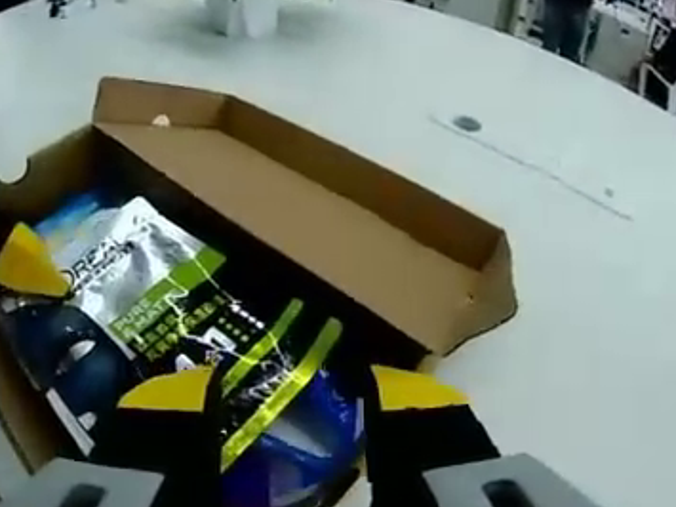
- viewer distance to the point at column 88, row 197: 28 centimeters
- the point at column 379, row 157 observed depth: 42 centimeters
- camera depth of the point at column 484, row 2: 248 centimeters
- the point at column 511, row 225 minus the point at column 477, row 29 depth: -47 centimeters
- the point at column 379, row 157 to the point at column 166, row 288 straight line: 29 centimeters
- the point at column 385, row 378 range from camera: 11 centimeters
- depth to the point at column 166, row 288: 20 centimeters
